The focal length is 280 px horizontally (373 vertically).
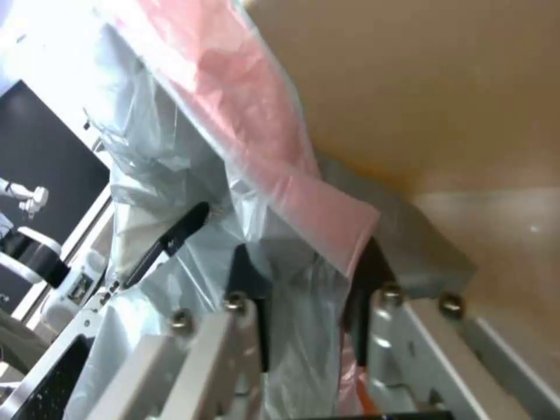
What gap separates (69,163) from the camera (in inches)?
158.71

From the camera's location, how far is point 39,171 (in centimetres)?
380.5

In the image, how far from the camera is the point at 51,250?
6.125ft

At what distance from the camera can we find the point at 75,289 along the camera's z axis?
1878 mm

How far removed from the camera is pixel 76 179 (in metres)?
4.06

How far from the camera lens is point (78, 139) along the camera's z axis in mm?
4132

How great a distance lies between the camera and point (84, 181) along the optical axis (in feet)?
13.51

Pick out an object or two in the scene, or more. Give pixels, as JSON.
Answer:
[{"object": "pink band", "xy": [274, 151]}]

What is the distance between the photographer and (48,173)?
3.86 metres
